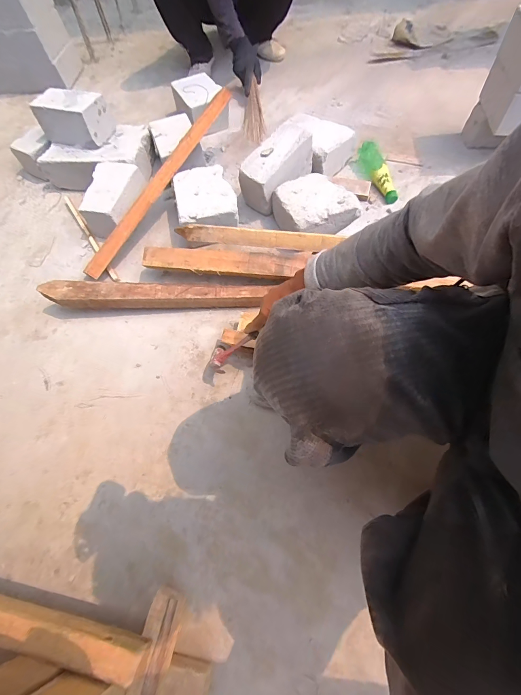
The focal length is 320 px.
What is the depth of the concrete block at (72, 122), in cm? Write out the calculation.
Endpoints: (32, 111), (115, 123)
True size ≈ 25.8 cm
Apparent size = √((115 - 32)² + (123 - 111)²) = 84 px
Distance = focal length × true size / apparent size = 320 × 25.8 / 84 = 98.3 cm
